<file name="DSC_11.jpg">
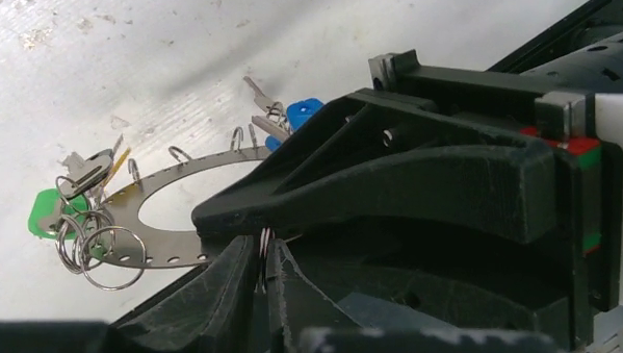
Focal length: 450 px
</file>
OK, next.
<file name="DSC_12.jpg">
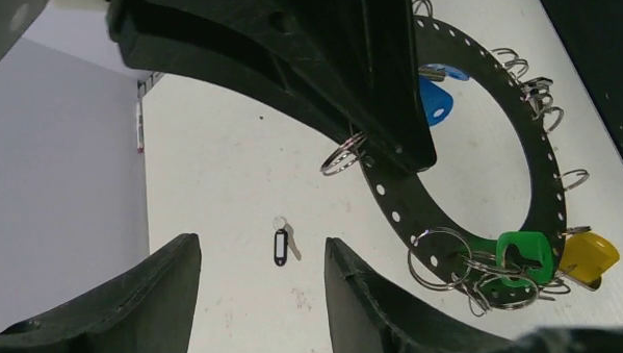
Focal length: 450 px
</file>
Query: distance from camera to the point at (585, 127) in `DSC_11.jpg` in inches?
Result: 4.4 inches
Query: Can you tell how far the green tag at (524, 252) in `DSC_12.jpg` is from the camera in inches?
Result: 7.7 inches
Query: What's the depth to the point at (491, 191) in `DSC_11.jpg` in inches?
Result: 4.4 inches
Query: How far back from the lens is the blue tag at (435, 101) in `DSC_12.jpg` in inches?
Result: 7.8 inches
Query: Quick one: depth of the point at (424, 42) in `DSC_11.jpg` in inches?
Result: 16.0 inches
